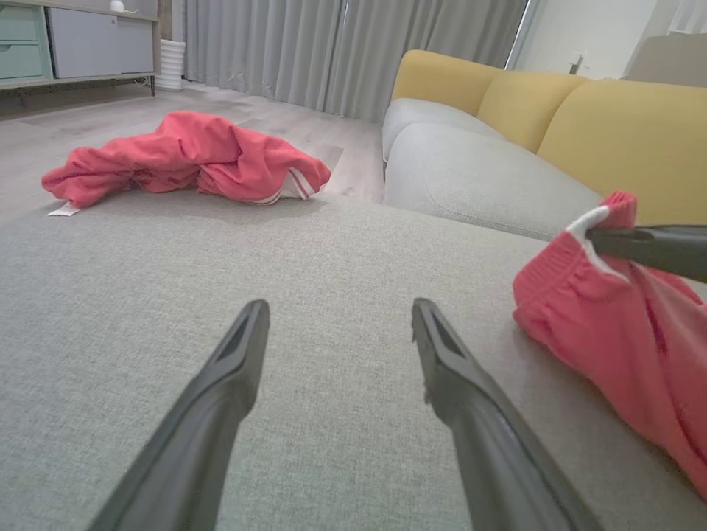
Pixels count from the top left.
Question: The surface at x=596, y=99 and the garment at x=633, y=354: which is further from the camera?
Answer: the surface at x=596, y=99

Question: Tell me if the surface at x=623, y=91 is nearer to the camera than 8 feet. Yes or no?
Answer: yes

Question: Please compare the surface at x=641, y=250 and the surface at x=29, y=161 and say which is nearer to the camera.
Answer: the surface at x=641, y=250

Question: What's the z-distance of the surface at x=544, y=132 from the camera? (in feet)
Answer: 5.3 feet

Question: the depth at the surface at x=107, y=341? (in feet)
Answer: 0.7 feet

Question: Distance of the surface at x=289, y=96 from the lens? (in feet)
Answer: 11.9 feet

